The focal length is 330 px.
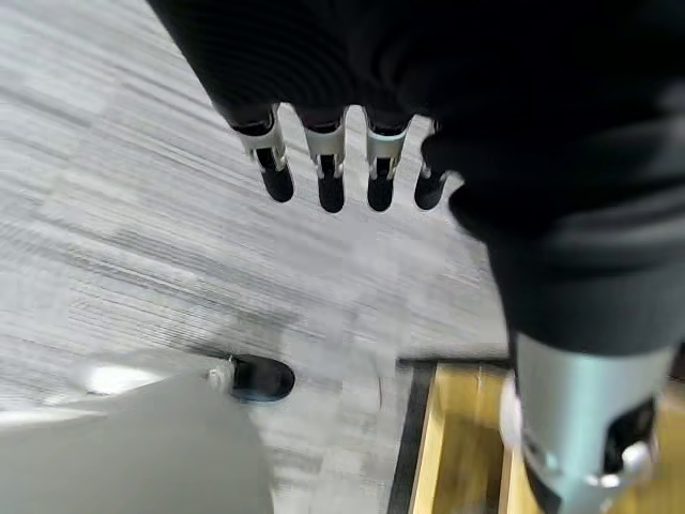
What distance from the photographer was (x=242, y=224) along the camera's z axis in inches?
25.46

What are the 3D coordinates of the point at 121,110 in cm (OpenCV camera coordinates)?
(-41.8, -30.4, 61.6)

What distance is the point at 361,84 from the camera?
0.257 ft

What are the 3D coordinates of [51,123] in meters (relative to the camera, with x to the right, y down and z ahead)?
(-0.511, -0.262, 0.572)

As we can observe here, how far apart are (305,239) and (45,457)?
0.553m

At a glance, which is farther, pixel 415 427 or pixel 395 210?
pixel 395 210

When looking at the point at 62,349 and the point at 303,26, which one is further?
the point at 62,349

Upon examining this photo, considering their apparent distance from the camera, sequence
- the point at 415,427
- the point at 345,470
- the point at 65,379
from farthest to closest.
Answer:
the point at 415,427
the point at 345,470
the point at 65,379

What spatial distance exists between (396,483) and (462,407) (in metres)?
0.201

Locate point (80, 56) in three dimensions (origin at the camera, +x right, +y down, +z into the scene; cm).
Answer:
(-49.5, -40.5, 61.2)

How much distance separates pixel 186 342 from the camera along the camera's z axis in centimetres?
57.3

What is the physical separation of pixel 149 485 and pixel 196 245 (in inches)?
19.52

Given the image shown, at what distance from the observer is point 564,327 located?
6.1 centimetres

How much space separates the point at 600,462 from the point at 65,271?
0.687 meters

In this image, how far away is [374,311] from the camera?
70.9cm

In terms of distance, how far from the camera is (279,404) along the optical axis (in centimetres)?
60.7

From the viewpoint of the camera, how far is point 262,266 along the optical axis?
0.644 metres

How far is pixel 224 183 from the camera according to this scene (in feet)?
2.139

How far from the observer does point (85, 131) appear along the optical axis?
0.587 metres

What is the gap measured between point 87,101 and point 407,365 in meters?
0.784

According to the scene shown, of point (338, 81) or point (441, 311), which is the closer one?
point (338, 81)

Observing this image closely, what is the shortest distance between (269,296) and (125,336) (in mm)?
236

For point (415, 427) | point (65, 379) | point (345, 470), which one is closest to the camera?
point (65, 379)
